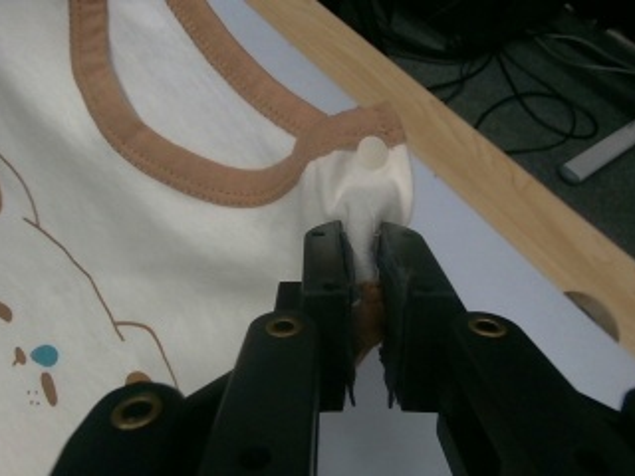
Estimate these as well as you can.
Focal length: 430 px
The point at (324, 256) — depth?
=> 0.09 m
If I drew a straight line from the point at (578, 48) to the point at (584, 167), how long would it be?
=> 0.72 m
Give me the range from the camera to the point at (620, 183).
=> 1.31 m
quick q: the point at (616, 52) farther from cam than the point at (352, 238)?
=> yes
